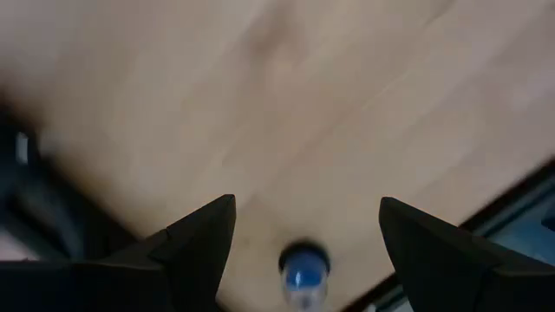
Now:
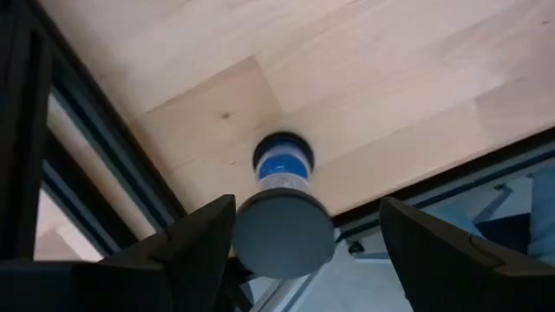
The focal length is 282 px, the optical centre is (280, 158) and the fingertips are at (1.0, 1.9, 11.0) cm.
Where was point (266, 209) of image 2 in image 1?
out of view
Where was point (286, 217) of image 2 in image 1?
out of view
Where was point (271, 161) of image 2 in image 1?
[294, 277]
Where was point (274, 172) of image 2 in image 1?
[296, 288]
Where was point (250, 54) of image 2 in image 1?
[251, 194]
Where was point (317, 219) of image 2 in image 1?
out of view
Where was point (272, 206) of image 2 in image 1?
out of view
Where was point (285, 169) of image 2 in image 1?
[304, 282]
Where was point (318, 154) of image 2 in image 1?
[332, 251]
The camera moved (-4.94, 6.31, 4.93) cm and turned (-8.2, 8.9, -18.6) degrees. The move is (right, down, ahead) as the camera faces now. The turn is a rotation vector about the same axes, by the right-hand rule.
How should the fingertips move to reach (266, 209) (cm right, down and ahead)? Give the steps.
Match in image 1: out of view, so can't triangulate
Depth by eye ≈ 12.1 cm
Right of the camera = (x − centre x) × depth / focal length = (266 − 280) × 12.1 / 282 = -0.6 cm
Down from the camera = (y − centre y) × depth / focal length = (209 − 158) × 12.1 / 282 = 2.2 cm
Offset = (right, down, depth) − fingertips = (-0.6, 2.2, 12.1) − (1.0, 1.9, 11.0) = (-1.6, 0.3, 1.1) cm
If I closed now, would that point be between the fingertips? maybe
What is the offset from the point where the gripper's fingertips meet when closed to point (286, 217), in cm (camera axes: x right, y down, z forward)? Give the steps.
Match in image 1: out of view, so can't triangulate
Depth by eye ≈ 12.2 cm
Right of the camera = (x − centre x) × depth / focal length = (286 − 280) × 12.2 / 282 = 0.3 cm
Down from the camera = (y − centre y) × depth / focal length = (217 − 158) × 12.2 / 282 = 2.6 cm
Offset = (right, down, depth) − fingertips = (0.3, 2.6, 12.2) − (1.0, 1.9, 11.0) = (-0.7, 0.7, 1.2) cm
If I closed now, would that point be between the fingertips? maybe
